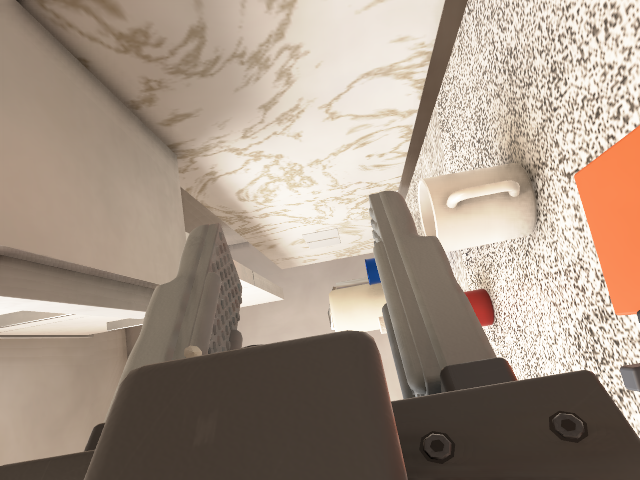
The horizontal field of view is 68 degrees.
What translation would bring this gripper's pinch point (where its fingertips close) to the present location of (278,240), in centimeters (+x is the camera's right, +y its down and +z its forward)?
(-15.6, 0.1, 167.8)

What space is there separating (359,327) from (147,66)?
2.687 feet

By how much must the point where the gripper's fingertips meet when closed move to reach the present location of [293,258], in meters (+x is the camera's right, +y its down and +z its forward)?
(-0.121, 0.088, 2.103)

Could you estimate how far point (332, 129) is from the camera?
95.3 cm

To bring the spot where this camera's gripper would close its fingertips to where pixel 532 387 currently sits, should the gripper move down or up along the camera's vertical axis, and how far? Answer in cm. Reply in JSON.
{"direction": "down", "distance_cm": 2.1}

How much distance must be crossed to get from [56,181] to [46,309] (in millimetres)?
150

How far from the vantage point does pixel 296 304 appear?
3.198m

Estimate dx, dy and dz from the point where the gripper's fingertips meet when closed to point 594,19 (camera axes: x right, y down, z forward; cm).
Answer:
(20.8, -16.4, 18.9)

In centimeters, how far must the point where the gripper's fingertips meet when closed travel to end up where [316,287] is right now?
306.8

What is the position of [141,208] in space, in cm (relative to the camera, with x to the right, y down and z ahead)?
(-27.6, -4.9, 72.9)

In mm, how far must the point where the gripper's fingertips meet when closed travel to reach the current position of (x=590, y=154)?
330

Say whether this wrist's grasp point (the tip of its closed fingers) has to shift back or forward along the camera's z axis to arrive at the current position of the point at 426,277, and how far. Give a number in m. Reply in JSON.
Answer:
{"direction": "back", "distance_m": 0.049}

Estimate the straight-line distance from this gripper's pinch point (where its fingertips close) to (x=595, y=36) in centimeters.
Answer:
32.3

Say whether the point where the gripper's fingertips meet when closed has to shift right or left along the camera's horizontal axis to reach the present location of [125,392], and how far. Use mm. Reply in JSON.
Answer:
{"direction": "left", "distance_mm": 16}

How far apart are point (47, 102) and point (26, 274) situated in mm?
198

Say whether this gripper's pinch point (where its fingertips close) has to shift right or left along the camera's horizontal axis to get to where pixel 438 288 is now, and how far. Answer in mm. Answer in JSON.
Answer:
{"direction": "right", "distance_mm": 33}

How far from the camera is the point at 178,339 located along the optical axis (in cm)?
10.8

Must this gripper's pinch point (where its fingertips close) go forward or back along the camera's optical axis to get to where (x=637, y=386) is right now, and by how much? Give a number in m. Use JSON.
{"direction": "forward", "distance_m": 0.093}

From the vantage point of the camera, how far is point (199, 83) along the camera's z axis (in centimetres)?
71.7

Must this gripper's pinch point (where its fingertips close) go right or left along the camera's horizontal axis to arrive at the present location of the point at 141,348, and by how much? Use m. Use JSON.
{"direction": "left", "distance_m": 0.034}
